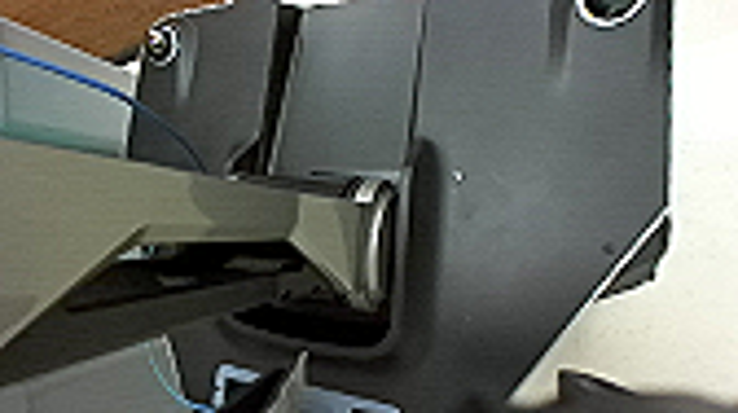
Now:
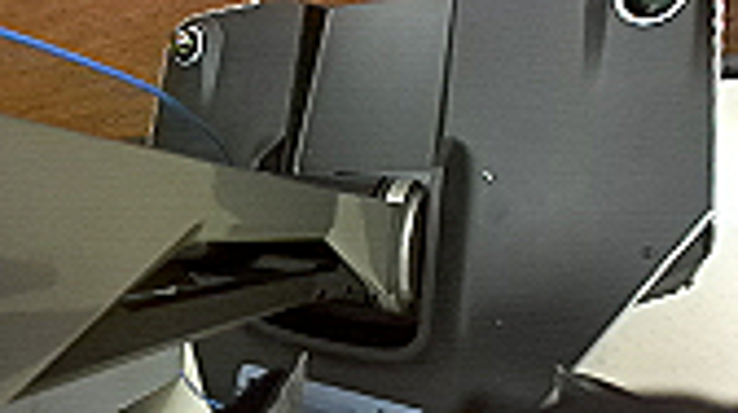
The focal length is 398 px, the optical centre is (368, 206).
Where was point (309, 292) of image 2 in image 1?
[274, 292]
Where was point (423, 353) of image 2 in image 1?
[395, 350]
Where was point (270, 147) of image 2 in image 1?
[243, 148]
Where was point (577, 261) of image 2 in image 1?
[543, 258]
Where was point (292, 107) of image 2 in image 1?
[265, 108]
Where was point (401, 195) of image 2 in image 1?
[370, 195]
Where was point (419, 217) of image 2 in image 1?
[389, 216]
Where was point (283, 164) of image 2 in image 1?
[257, 165]
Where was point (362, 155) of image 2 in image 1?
[336, 156]
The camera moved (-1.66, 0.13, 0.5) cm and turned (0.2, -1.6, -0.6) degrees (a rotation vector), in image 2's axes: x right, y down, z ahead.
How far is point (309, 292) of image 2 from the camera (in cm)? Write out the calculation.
Match in image 1: (274, 292)
Lens distortion: small
With the camera's turn undone = (274, 292) rotated by (-0.2, 1.6, 0.6) degrees = (285, 292)
Disparity in x = 285 − 309 = -24 px
Pixels from centre = 285 − 368 = -83 px
Depth = (focal length × move right − pixels from centre × move ahead) ÷ disparity = (398 × (-1.66) − (-83) × 0.5) ÷ (-24) = (-660.68 − (-41.5)) ÷ (-24) = -619.18 ÷ (-24) = 25.8 cm
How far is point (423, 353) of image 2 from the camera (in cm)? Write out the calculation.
Match in image 1: (395, 350)
Lens distortion: small
With the camera's turn undone = (395, 350) rotated by (-0.2, 1.6, 0.6) degrees = (405, 352)
Disparity in x = 405 − 423 = -18 px
Pixels from centre = 405 − 368 = 37 px
Depth = (focal length × move right − pixels from centre × move ahead) ÷ disparity = (398 × (-1.66) − 37 × 0.5) ÷ (-18) = (-660.68 − 18.5) ÷ (-18) = -679.18 ÷ (-18) = 37.7 cm
